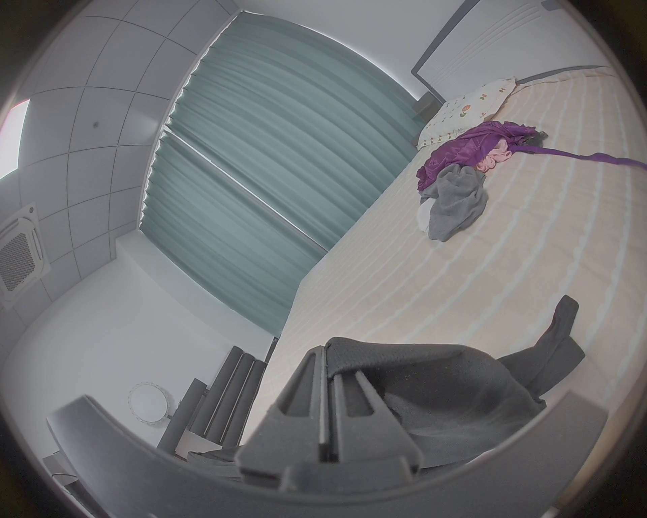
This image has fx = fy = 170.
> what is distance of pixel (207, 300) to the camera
2164 millimeters or so.
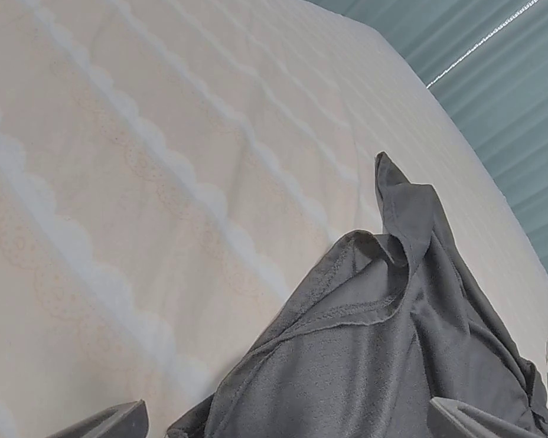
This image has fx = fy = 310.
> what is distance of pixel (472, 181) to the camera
730 millimeters or so.
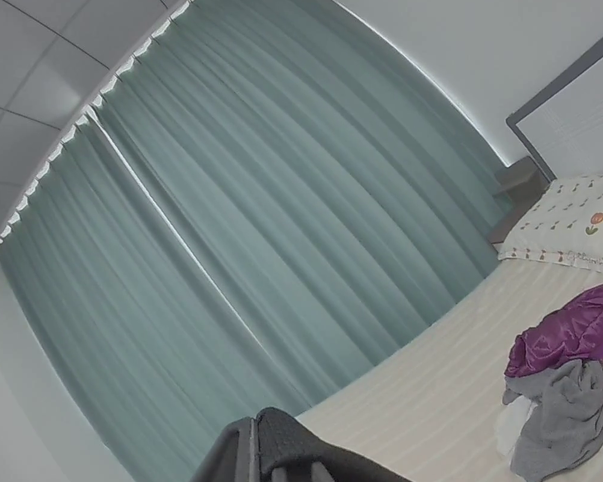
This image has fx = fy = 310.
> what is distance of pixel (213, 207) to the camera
1754 millimeters or so.
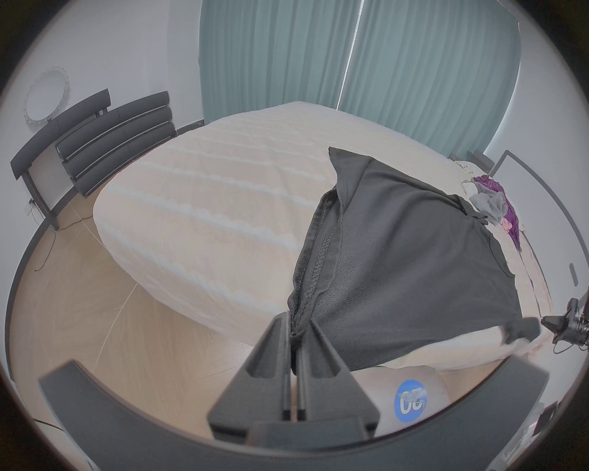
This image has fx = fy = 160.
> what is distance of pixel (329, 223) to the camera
179 millimeters or so.
